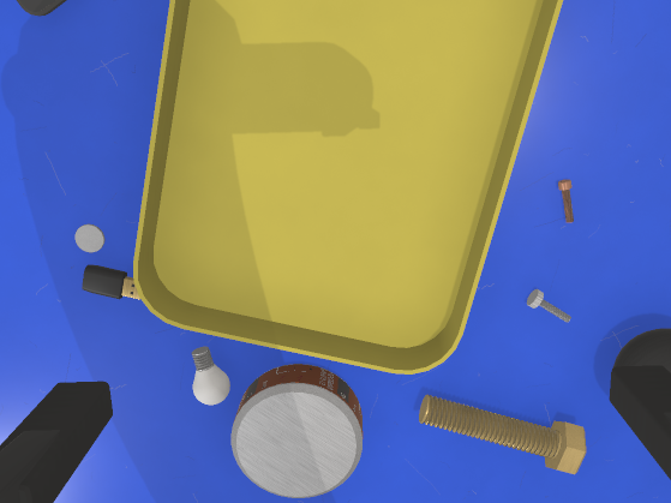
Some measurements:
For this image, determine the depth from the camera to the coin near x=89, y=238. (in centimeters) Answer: 44.4 centimeters
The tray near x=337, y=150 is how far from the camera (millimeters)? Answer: 420 millimeters
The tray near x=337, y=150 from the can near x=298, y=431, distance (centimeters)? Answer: 17.8 centimeters
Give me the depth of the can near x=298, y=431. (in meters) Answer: 0.442 meters
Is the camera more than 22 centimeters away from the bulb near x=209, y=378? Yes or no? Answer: yes
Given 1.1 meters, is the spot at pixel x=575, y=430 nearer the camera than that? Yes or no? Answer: yes
